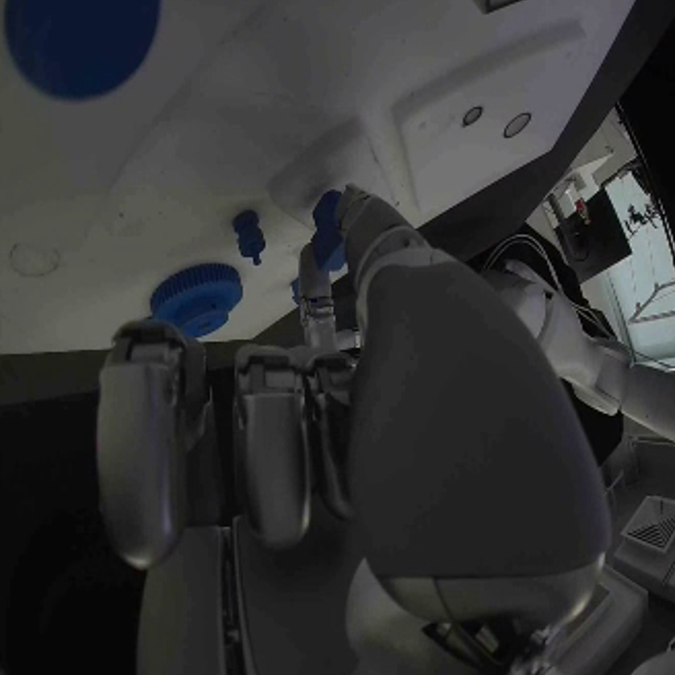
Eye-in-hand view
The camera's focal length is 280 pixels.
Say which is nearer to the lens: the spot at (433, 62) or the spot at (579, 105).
the spot at (433, 62)
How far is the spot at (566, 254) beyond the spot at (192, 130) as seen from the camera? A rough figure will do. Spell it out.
one thousand one hundred eighty-two millimetres
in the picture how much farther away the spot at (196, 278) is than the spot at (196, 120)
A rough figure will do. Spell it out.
seventy-three millimetres
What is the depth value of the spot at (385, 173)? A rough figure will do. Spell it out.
one hundred fifty-three millimetres
